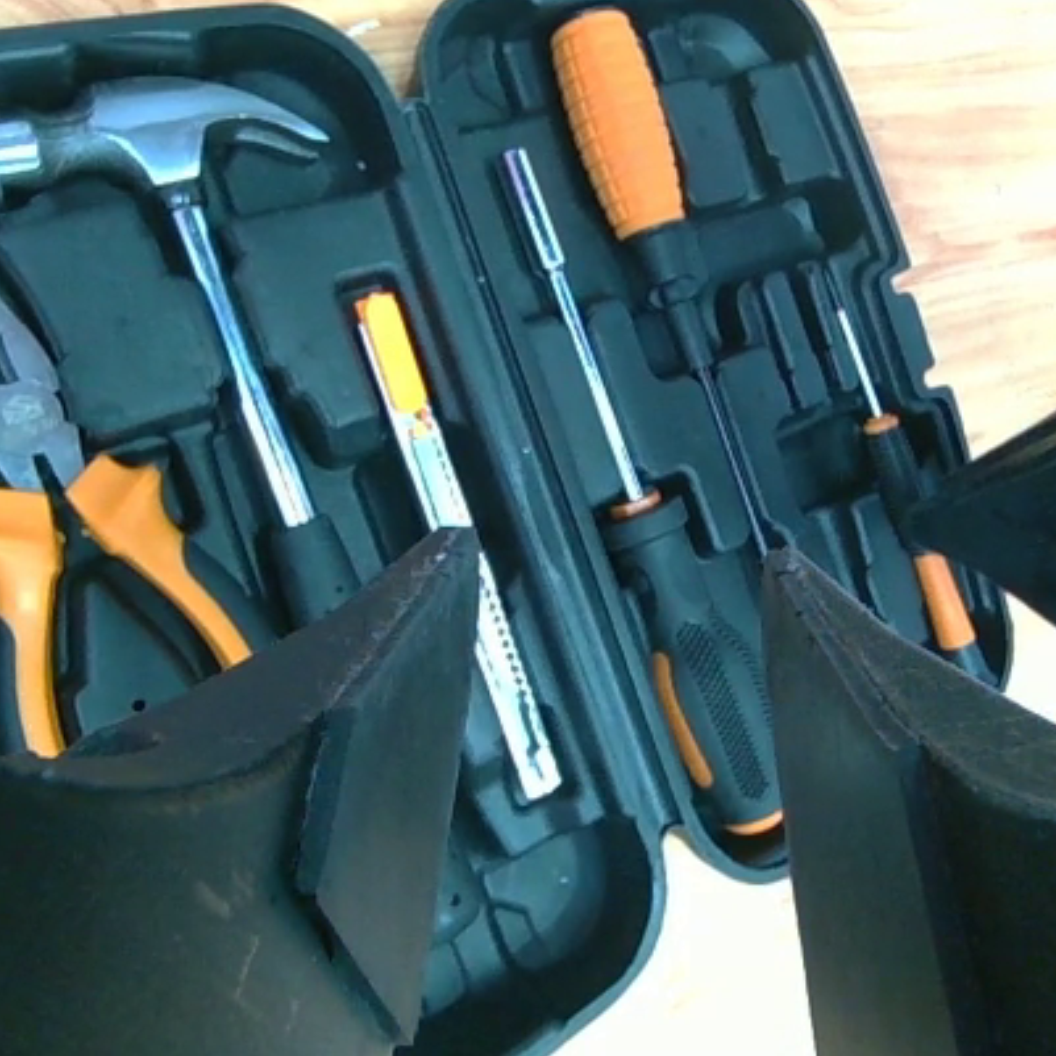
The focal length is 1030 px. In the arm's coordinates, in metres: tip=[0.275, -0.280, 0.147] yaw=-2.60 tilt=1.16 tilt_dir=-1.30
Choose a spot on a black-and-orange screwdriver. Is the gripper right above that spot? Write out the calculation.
Black-and-orange screwdriver: pixel (672, 604)
Spot straight below the gripper: (387, 594)
Gap right in the picture ≈ 0.078 m
Gap up in the picture ≈ 0.001 m
Picture right, in the arm's axes = (cos(yaw), sin(yaw)) = (cos(-2.60), sin(-2.60)) = (-0.857, -0.516)
Picture up, in the arm's axes = (-sin(yaw), cos(yaw)) = (0.516, -0.857)
Move = gap right × picture right + gap up × picture up = 0.078 × (-0.857, -0.516) + 0.001 × (0.516, -0.857) = (-0.066, -0.041) m
Goal = tip + move = (0.275, -0.280) + (-0.066, -0.041) = (0.209, -0.321) m
Length of the move = √((-0.066)² + (-0.041)²) = 0.078 m
Lined up (within 0.02 m)? 0.078 ≥ 0.02, so no
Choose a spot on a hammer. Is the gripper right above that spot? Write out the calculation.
Hammer: pixel (159, 127)
Spot straight below the gripper: (387, 594)
Gap right in the picture ≈ -0.060 m
Gap up in the picture ≈ 0.099 m
Picture right, in the arm's axes = (cos(yaw), sin(yaw)) = (cos(-2.60), sin(-2.60)) = (-0.857, -0.516)
Picture up, in the arm's axes = (-sin(yaw), cos(yaw)) = (0.516, -0.857)
Move = gap right × picture right + gap up × picture up = -0.060 × (-0.857, -0.516) + 0.099 × (0.516, -0.857) = (0.103, -0.054) m
Goal = tip + move = (0.275, -0.280) + (0.103, -0.054) = (0.378, -0.334) m
Length of the move = √(0.103² + (-0.054)²) = 0.116 m
Lined up (within 0.02 m)? 0.116 ≥ 0.02, so no
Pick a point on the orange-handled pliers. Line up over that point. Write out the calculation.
Orange-handled pliers: pixel (27, 456)
Spot straight below the gripper: (387, 594)
Gap right in the picture ≈ -0.077 m
Gap up in the picture ≈ 0.024 m
Picture right, in the arm's axes = (cos(yaw), sin(yaw)) = (cos(-2.60), sin(-2.60)) = (-0.857, -0.516)
Picture up, in the arm's axes = (-sin(yaw), cos(yaw)) = (0.516, -0.857)
Move = gap right × picture right + gap up × picture up = -0.077 × (-0.857, -0.516) + 0.024 × (0.516, -0.857) = (0.078, 0.019) m
Goal = tip + move = (0.275, -0.280) + (0.078, 0.019) = (0.353, -0.261) m
Length of the move = √(0.078² + 0.019²) = 0.080 m
Lined up to begin with (within 0.02 m)? 0.080 ≥ 0.02, so no
